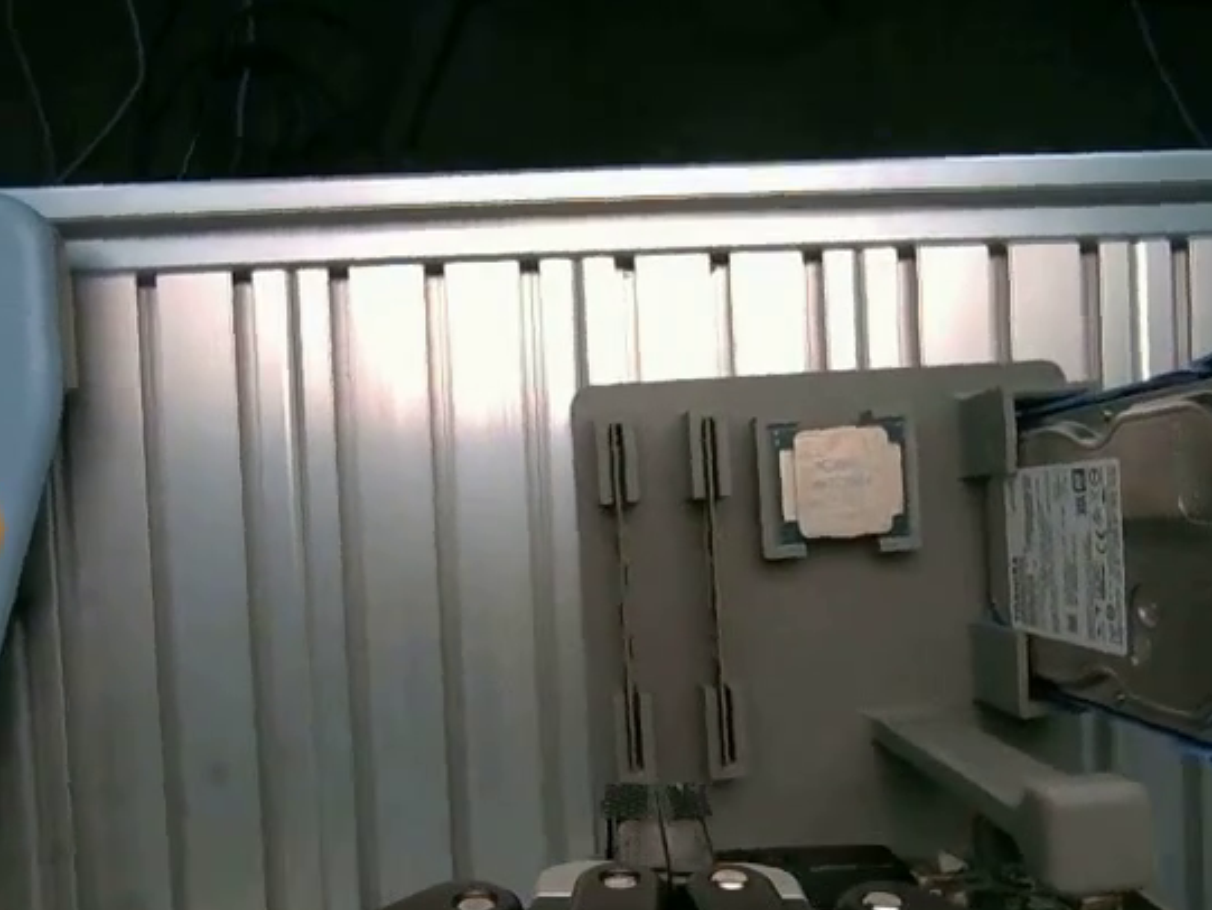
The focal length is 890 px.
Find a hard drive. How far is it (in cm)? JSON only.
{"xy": [1166, 541], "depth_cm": 25.0}
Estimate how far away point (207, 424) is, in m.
0.363
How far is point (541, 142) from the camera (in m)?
1.156
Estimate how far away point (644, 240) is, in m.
0.368
